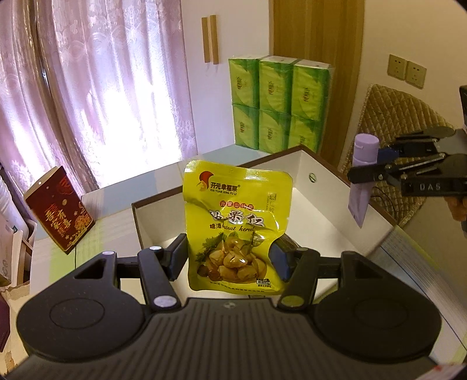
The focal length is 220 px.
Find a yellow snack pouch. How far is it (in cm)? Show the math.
Pixel: (237, 210)
Endpoints: (228, 292), (239, 167)
Span in pixels = √((239 - 228)² + (292 - 167)²) = 125 px
Actual span ≈ 8.8 cm
Depth = focal length · actual span / span in pixels = 220 · 8.8 / 125 = 15.5 cm
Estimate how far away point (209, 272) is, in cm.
14.3
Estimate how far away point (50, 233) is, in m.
0.31
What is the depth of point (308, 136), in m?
0.52
